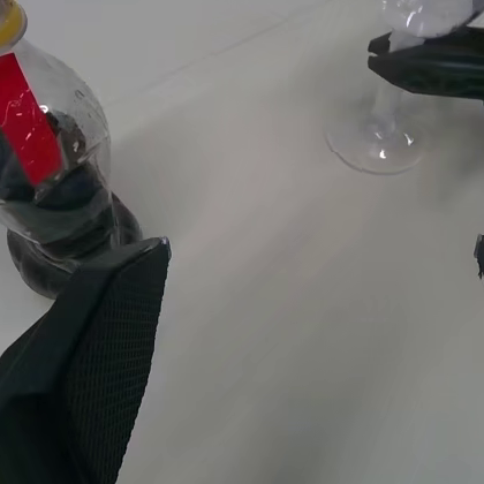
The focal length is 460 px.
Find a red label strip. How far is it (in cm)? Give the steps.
Position in the image: (5, 87)
Edges: (1, 128), (39, 108)
Apparent size = √((39 − 1)² + (128 − 108)²) = 43 px
True size ≈ 1.1 cm
Depth = focal length × true size / apparent size = 460 × 1.1 / 43 = 11.8 cm
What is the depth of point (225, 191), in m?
0.264
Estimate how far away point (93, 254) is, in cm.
17.4
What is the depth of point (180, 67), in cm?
31.9
